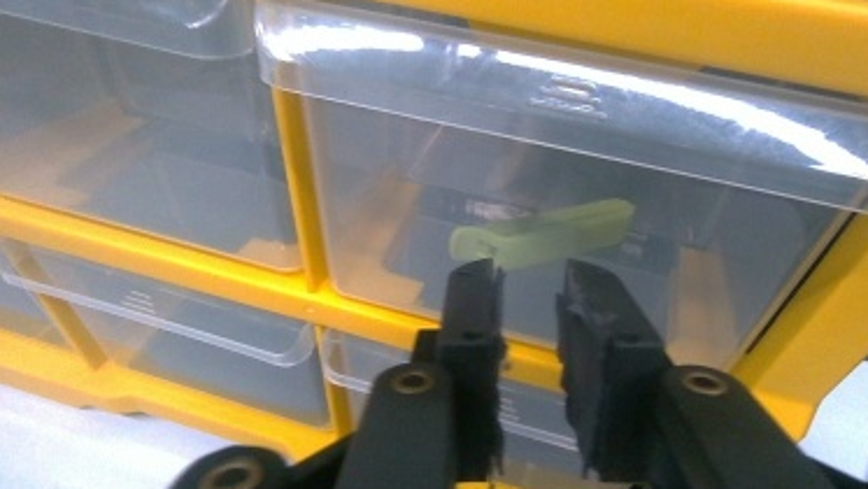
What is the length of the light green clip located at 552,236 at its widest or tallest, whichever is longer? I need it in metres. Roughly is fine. about 0.04 m
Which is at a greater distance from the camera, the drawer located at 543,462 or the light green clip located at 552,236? the drawer
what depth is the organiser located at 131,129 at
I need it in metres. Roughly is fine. about 0.13 m
